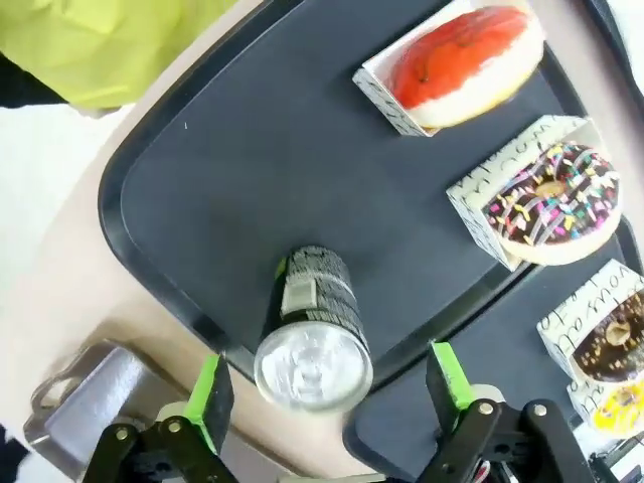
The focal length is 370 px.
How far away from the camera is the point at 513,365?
300 mm

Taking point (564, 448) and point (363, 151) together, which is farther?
point (363, 151)

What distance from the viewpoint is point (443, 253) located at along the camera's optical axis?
0.260 m

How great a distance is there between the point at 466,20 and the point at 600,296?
10.06 inches

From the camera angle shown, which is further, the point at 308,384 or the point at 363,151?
the point at 363,151

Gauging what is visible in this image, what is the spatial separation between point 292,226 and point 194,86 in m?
0.117

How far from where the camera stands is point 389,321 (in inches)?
10.89

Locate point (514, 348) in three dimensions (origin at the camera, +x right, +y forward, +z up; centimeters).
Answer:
(17.7, 29.4, -9.4)

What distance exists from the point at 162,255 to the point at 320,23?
0.641 feet

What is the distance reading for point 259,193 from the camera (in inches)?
9.48

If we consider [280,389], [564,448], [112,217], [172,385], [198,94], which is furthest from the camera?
[172,385]

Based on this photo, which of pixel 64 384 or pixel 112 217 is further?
pixel 64 384

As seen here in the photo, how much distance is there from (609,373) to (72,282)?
452mm

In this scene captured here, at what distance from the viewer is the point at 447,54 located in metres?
0.139

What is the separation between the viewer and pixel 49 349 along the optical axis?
0.280 m

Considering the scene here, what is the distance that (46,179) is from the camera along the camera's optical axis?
107.0 centimetres

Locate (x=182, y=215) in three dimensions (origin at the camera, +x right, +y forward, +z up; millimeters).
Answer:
(-98, 243, 21)

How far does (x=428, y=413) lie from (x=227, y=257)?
23.2 cm

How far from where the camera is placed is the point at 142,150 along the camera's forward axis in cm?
22.7

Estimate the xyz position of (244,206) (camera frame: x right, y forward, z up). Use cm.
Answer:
(-5.3, 24.3, 2.7)

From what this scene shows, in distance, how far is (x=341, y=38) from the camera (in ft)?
0.684

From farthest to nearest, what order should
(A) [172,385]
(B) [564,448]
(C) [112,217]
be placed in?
1. (A) [172,385]
2. (C) [112,217]
3. (B) [564,448]

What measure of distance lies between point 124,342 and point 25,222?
1.325 m
